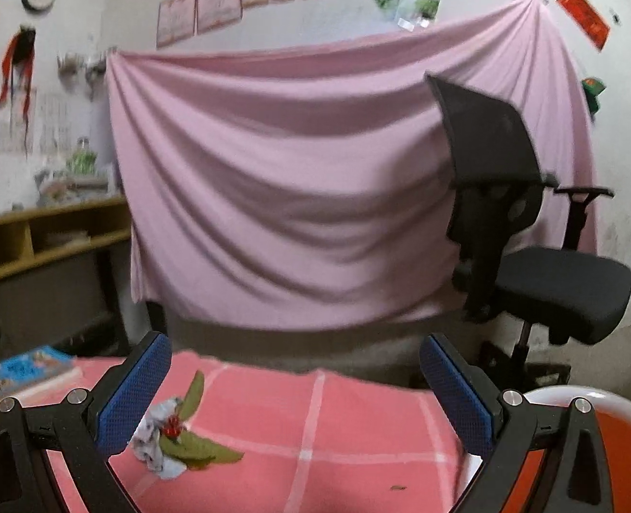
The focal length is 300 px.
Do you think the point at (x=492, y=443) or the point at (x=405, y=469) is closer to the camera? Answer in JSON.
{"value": "point at (x=492, y=443)"}
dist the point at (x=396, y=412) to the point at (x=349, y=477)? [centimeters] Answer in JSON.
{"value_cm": 8.2}
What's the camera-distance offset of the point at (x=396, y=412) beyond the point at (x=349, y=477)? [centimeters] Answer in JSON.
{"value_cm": 6.6}
